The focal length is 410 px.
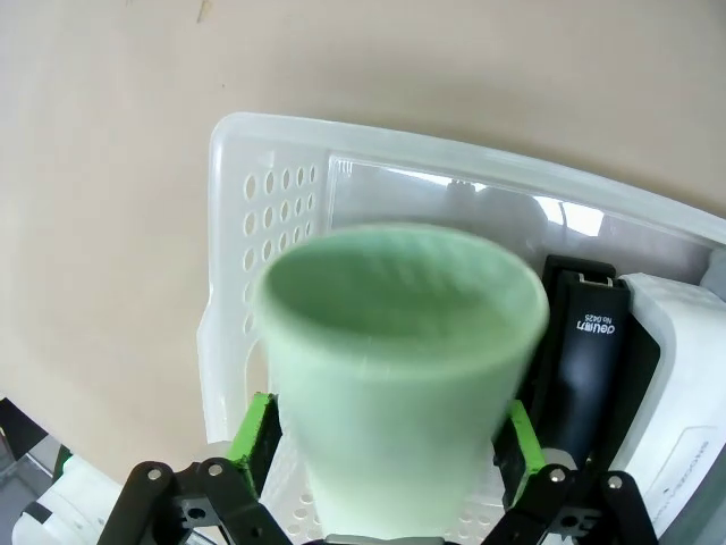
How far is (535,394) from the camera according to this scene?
0.151 meters

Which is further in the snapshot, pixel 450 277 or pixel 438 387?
pixel 450 277

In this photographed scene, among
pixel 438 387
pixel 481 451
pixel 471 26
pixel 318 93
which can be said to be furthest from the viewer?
pixel 318 93

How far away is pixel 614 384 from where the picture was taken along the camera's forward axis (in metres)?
0.139

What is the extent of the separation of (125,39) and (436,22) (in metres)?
0.171

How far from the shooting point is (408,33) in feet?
0.496

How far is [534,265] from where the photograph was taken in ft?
0.566

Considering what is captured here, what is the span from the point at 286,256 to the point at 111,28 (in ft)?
0.637

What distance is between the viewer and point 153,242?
0.704 feet

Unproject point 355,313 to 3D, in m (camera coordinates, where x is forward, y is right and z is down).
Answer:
(0.138, -0.003, 0.010)

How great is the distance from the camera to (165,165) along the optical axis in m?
0.197

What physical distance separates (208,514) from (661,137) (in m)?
0.219

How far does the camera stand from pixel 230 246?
4.85 inches

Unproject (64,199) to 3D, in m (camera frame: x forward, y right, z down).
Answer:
(0.222, -0.204, -0.057)

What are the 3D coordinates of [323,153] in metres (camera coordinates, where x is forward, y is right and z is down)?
(0.168, -0.017, -0.055)

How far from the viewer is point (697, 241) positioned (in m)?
0.148

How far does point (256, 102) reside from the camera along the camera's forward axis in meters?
0.176

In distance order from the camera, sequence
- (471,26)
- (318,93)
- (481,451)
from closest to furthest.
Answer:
(481,451) < (471,26) < (318,93)

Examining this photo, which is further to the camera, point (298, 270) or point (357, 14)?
point (357, 14)

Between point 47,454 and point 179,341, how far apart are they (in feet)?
10.400

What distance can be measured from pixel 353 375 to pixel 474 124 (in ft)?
0.388

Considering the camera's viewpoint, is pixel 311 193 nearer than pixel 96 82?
Yes

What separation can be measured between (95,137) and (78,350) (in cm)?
16.9
